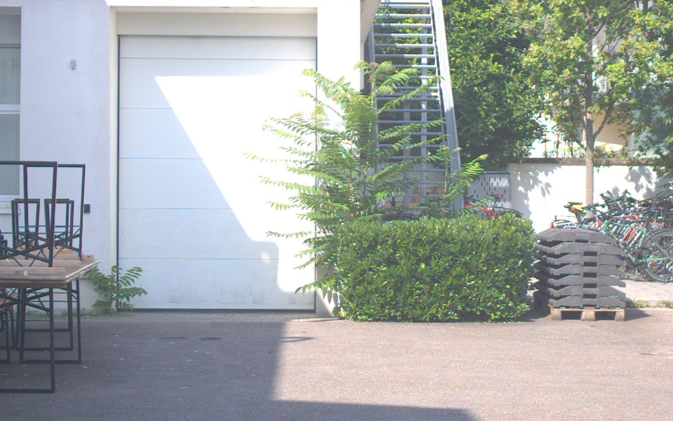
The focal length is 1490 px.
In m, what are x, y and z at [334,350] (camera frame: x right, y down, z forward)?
(-0.02, 1.23, 13.22)

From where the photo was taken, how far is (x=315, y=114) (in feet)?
60.0

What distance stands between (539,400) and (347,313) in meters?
6.71

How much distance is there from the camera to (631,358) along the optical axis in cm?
1338

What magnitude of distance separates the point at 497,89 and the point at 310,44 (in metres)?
10.8

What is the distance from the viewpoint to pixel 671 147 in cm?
2659

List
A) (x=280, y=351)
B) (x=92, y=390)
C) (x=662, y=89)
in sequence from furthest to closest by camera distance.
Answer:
1. (x=662, y=89)
2. (x=280, y=351)
3. (x=92, y=390)

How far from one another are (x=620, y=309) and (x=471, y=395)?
19.6 feet

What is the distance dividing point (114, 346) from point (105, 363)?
4.13 feet

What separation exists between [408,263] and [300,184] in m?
3.00

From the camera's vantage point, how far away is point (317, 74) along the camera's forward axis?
56.7ft

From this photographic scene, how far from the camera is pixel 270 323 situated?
1614 centimetres

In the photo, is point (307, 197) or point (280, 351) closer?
point (280, 351)

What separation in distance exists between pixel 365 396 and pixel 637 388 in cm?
208

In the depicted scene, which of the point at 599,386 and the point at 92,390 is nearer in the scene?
the point at 92,390

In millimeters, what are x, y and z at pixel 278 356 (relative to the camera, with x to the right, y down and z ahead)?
(-486, 1225, 12620)

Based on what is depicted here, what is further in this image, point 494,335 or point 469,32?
point 469,32

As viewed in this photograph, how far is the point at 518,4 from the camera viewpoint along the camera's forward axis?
28.7 metres

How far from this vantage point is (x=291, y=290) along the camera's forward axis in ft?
60.4

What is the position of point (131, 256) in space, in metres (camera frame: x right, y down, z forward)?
(-2.52, 0.56, 18.33)

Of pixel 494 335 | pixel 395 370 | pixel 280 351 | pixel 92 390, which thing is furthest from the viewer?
pixel 494 335

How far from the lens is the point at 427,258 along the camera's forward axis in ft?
51.4

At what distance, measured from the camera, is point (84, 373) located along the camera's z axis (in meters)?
11.3
